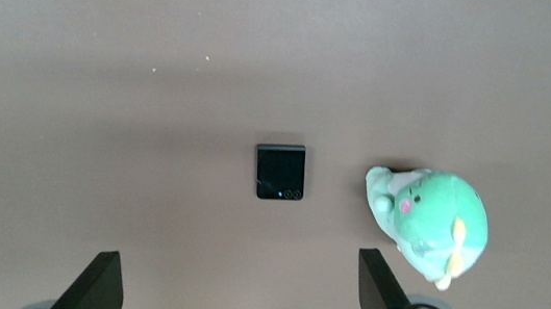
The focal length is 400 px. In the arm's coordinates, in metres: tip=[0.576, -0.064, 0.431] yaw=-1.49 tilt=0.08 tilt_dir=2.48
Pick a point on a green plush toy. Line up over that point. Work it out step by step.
Green plush toy: pixel (429, 210)
Spot straight below the gripper: (272, 100)
Gap right in the image ≈ 0.177 m
Gap up in the image ≈ -0.101 m
Image right, in the arm's axes = (cos(yaw), sin(yaw)) = (cos(-1.49), sin(-1.49)) = (0.081, -0.997)
Image up, in the arm's axes = (-sin(yaw), cos(yaw)) = (0.997, 0.081)
Move = gap right × image right + gap up × image up = 0.177 × (0.081, -0.997) + (-0.101) × (0.997, 0.081) = (-0.086, -0.185) m
Goal = tip + move = (0.576, -0.064) + (-0.086, -0.185) = (0.490, -0.249) m
Distance to move = √((-0.086)² + (-0.185)²) = 0.204 m
Lined up before the move (within 0.02 m)? 0.204 ≥ 0.02, so no
